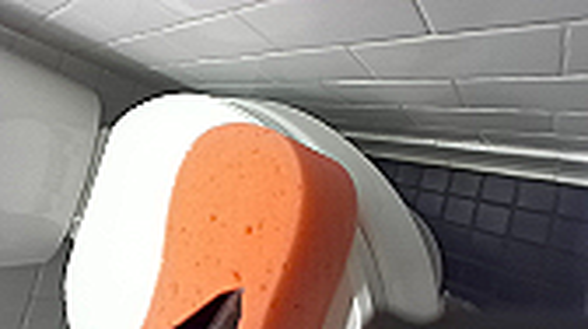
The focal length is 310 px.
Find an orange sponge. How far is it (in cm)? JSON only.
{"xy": [260, 215], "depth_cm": 15.9}
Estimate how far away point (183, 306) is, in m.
0.180
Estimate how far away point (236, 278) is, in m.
0.160
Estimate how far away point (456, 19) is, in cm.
21.6
